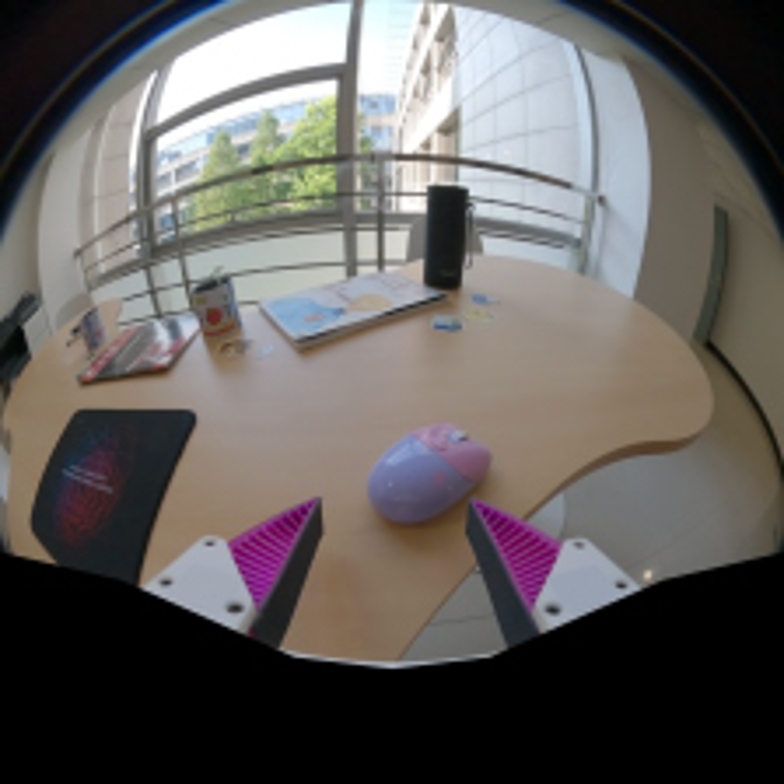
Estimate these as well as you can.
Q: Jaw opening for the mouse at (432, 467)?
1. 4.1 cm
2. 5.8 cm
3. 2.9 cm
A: 2
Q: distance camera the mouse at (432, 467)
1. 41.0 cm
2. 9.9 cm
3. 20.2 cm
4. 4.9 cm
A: 3
